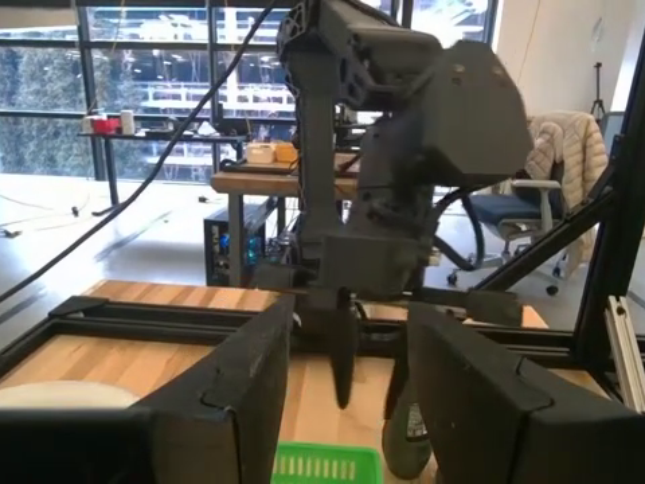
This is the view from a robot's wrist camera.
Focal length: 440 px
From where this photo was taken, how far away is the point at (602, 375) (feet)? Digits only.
1.8
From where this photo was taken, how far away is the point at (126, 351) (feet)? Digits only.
1.9
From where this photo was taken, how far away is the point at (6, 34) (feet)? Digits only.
14.0
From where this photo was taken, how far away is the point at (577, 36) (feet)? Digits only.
12.1
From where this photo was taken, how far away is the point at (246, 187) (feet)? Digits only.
5.9
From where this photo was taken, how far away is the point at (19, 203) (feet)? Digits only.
13.9
